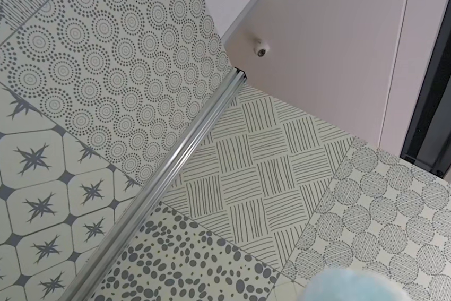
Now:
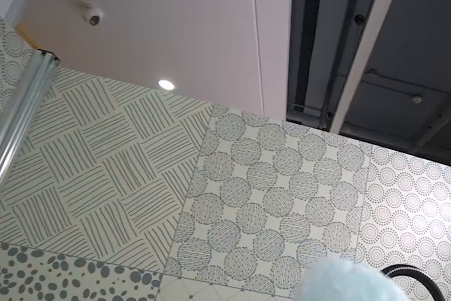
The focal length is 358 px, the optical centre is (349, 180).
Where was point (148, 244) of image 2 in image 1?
[275, 243]
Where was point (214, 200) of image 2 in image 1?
[337, 221]
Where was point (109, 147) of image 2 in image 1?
[265, 154]
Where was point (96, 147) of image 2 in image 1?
[255, 151]
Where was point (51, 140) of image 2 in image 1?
[226, 138]
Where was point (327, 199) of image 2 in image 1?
[440, 249]
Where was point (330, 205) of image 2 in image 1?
[442, 256]
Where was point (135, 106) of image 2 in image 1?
[292, 125]
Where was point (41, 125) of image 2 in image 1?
[222, 125]
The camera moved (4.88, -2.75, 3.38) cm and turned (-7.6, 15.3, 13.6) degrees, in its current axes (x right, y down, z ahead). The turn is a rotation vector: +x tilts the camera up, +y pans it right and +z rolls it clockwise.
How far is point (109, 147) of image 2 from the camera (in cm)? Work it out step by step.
Match in image 1: (265, 154)
Lens distortion: small
Without the rotation = (265, 154) rotated by (7.6, -15.3, -13.6) degrees = (143, 136)
Disparity in x = 143 − 109 = 34 px
Pixels from centre = 143 − 349 = -206 px
Depth = (focal length × move right − pixels from centre × move ahead) ÷ disparity = (358 × 4.88 − (-206) × 3.38) ÷ 34 = (1747.04 − (-696.28)) ÷ 34 = 2443.32 ÷ 34 = 71.9 cm
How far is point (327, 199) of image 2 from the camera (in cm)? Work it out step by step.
Match in image 1: (440, 249)
Lens distortion: small
Without the rotation = (440, 249) rotated by (7.6, -15.3, -13.6) degrees = (350, 188)
Disparity in x = 350 − 327 = 23 px
Pixels from centre = 350 − 349 = 1 px
Depth = (focal length × move right − pixels from centre × move ahead) ÷ disparity = (358 × 4.88 − 1 × 3.38) ÷ 23 = (1747.04 − 3.38) ÷ 23 = 1743.66 ÷ 23 = 75.8 cm
